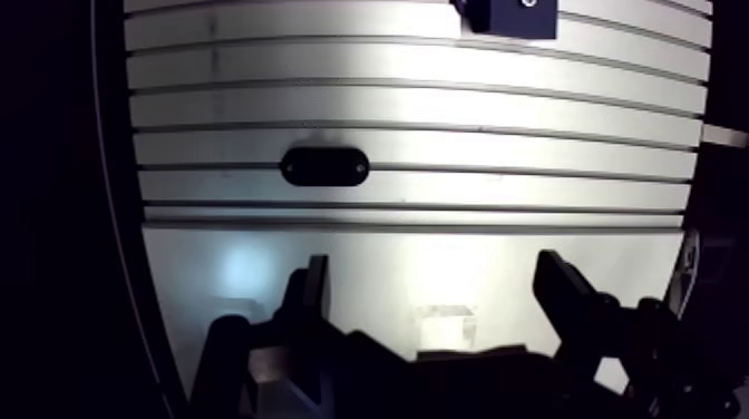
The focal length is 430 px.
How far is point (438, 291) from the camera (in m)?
0.56
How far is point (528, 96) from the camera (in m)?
0.47
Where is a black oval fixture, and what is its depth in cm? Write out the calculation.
Location: (315, 166)
Edge pixels: (280, 166), (368, 166)
Size in pixels = 368 - 280 = 88 px
Physical size: about 10.4 cm
Depth = focal length * physical size / size in pixels = 430 * 10.4 / 88 = 50.8 cm
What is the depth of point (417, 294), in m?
0.56
